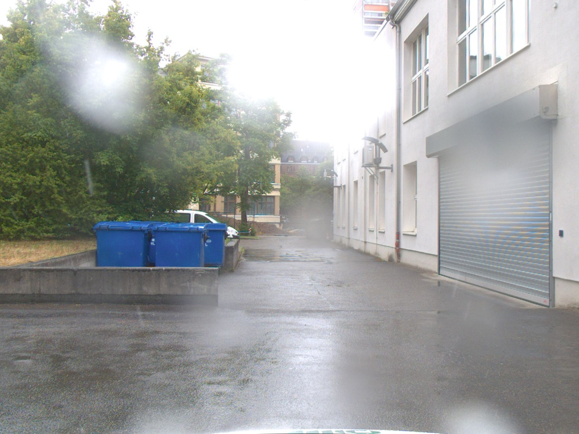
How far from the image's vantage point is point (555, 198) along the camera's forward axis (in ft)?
33.3

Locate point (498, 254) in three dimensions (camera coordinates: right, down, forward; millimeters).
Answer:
(4561, 781, 12616)

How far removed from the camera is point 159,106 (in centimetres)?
1829

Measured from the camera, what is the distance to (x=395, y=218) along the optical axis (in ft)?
69.6

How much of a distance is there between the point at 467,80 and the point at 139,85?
9580 millimetres

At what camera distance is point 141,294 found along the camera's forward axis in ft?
30.0

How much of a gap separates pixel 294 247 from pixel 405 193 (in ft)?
37.5

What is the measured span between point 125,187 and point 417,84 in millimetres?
10409

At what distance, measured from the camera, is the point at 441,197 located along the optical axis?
649 inches

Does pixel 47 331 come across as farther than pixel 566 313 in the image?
No

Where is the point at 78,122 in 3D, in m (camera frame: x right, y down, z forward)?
(-7.23, -3.08, 20.21)

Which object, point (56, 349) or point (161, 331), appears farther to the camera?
point (56, 349)

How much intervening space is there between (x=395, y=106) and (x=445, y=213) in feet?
20.9

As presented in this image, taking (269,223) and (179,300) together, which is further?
(269,223)

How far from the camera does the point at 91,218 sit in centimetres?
1757

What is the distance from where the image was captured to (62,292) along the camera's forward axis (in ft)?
29.7

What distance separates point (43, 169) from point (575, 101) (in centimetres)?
1462

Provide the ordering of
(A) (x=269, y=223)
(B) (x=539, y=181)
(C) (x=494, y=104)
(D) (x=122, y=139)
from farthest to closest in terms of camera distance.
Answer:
(A) (x=269, y=223)
(D) (x=122, y=139)
(C) (x=494, y=104)
(B) (x=539, y=181)

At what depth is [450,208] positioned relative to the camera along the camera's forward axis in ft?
51.5

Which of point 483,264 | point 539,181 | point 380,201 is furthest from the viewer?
point 380,201

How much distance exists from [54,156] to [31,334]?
10.1 meters

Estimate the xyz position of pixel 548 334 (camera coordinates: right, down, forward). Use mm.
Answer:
(3296, 1428, 7362)

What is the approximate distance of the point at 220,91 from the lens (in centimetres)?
4887
